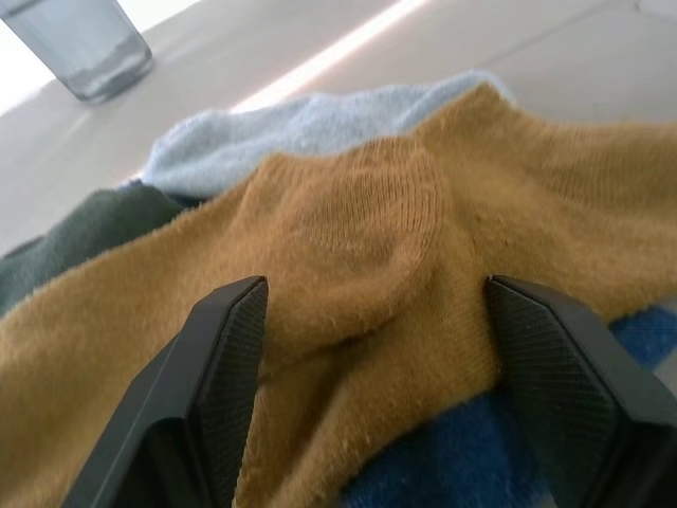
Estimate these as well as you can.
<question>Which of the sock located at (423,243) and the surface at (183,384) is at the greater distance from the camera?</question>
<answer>the sock located at (423,243)</answer>
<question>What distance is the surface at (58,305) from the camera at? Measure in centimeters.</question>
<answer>11.3 centimeters</answer>
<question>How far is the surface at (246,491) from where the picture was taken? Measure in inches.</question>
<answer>3.4 inches</answer>
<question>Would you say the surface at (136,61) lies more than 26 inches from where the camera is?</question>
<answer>no</answer>
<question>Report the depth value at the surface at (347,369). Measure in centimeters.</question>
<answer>9.3 centimeters</answer>
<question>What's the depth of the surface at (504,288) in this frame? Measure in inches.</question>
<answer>3.7 inches</answer>
